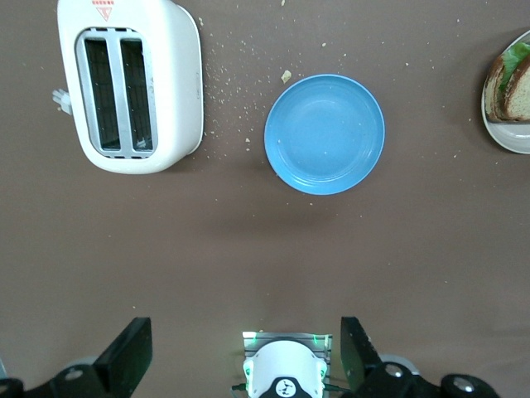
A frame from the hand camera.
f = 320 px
Which is closer to the camera if you compare the beige plate located at (502,133) and the white toaster? Tell me briefly. -> Closer: the white toaster
width check, the blue plate located at (325,133) vs 38 centimetres: is it wider
(Y/N) -> N
Work out how far the sandwich is from the camera's viewpoint. Measure in centimetres. Roughly is fine. Tell me briefly. -> 45 centimetres.
Find the real distance, not the image one, between the beige plate located at (502,133) and the white toaster located at (131,81). Measure in centimetres. Roughly is fine. Tell me briefly. -> Around 57 centimetres, point to point.
